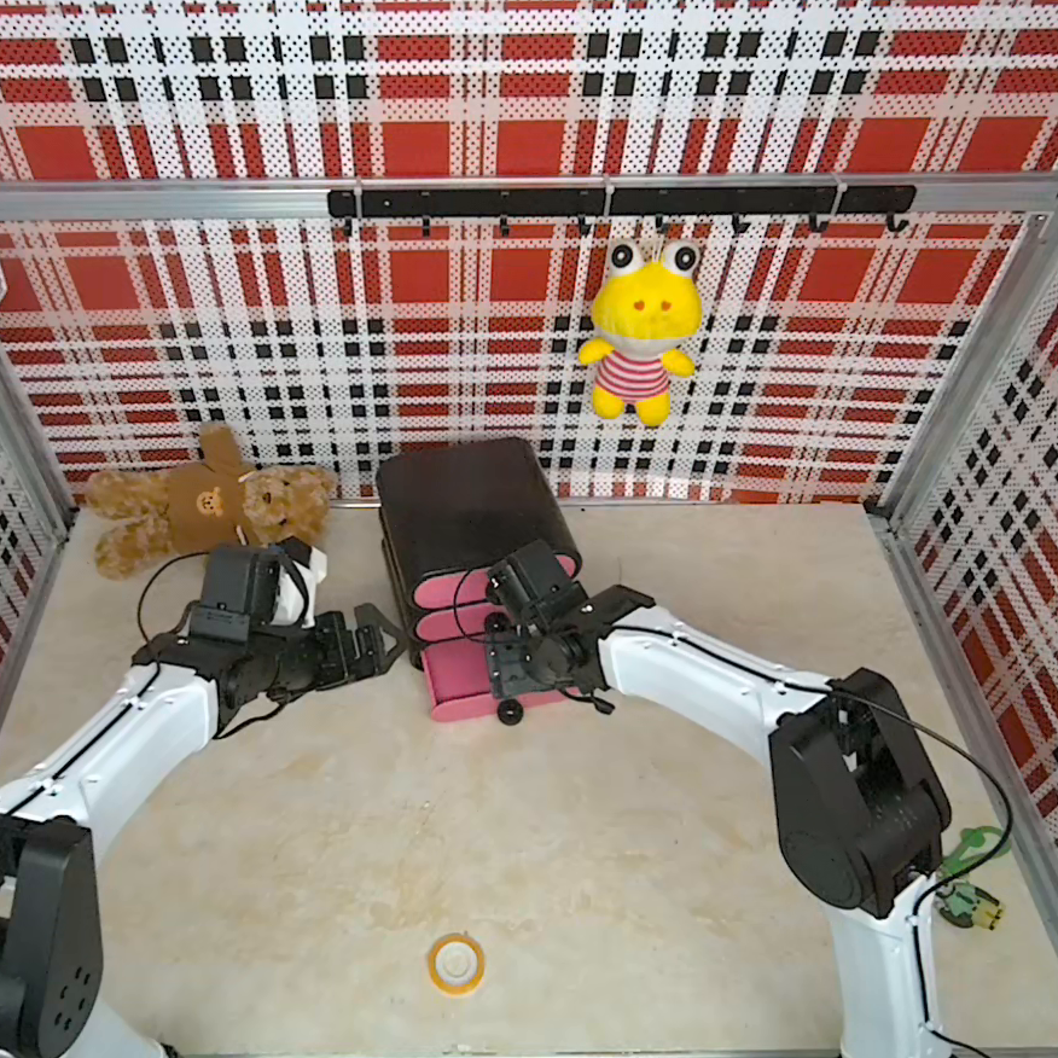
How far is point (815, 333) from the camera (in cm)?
108.1
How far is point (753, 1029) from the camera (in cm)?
81.1
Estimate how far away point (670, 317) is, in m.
0.934
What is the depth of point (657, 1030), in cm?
82.1
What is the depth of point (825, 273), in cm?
101.5
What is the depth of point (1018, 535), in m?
1.034
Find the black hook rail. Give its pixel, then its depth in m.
(505, 211), 0.900 m
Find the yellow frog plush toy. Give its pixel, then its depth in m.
(645, 302), 0.930 m
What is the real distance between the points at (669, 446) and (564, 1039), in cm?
77.6
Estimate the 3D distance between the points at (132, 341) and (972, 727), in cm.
110.5
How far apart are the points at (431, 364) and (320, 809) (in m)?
0.562
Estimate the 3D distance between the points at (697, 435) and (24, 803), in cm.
98.9
